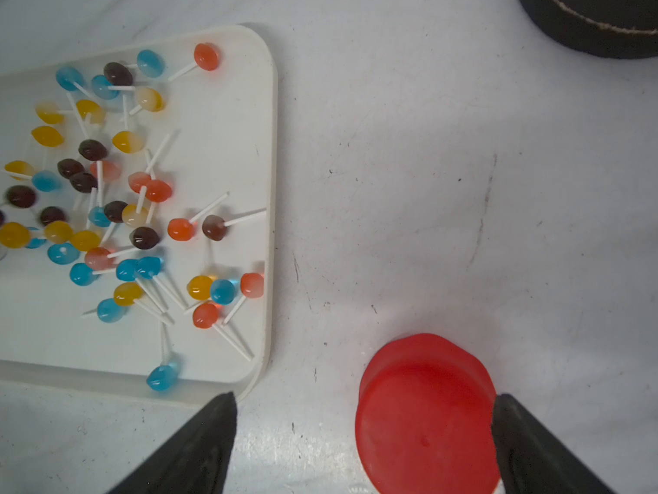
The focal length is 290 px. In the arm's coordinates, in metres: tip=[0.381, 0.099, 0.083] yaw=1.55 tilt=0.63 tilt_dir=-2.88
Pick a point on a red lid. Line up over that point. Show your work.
Red lid: at (428, 393)
Going straight down, the gripper lands at: (381, 377)
Error right in the picture ≈ 0.020 m
Error up in the picture ≈ -0.005 m
Picture right, in the arm's axes = (cos(yaw), sin(yaw)) = (cos(1.55), sin(1.55)) = (0.021, 1.000)
Picture up, in the arm's axes = (-sin(yaw), cos(yaw)) = (-1.000, 0.021)
Move = error right · picture right + error up · picture up = 0.020 · (0.021, 1.000) + (-0.005) · (-1.000, 0.021) = (0.005, 0.020) m
Target = tip + move = (0.381, 0.099) + (0.005, 0.020) = (0.386, 0.119) m
Length of the move = √(0.005² + 0.020²) = 0.021 m
Already lined up (within 0.02 m)? 0.021 ≥ 0.02, so no
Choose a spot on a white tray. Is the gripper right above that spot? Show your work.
White tray: at (26, 338)
Going straight down, the gripper lands at: (381, 377)
Error right in the picture ≈ -0.273 m
Error up in the picture ≈ -0.001 m
Picture right, in the arm's axes = (cos(yaw), sin(yaw)) = (cos(1.55), sin(1.55)) = (0.021, 1.000)
Picture up, in the arm's axes = (-sin(yaw), cos(yaw)) = (-1.000, 0.021)
Move = error right · picture right + error up · picture up = -0.273 · (0.021, 1.000) + (-0.001) · (-1.000, 0.021) = (-0.005, -0.273) m
Target = tip + move = (0.381, 0.099) + (-0.005, -0.273) = (0.376, -0.174) m
Length of the move = √((-0.005)² + (-0.273)²) = 0.273 m
Lined up (within 0.02 m)? 0.273 ≥ 0.02, so no
